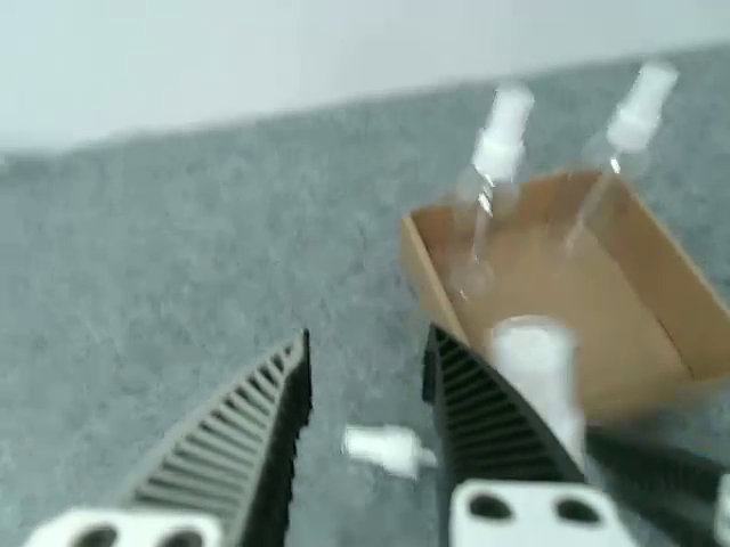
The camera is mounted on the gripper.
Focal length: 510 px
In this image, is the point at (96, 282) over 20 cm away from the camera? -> yes
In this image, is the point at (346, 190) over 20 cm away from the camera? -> yes
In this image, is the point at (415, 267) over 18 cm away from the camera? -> yes
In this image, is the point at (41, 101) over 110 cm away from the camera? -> no
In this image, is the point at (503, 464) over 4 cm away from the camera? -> yes
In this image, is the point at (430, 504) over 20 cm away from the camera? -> yes
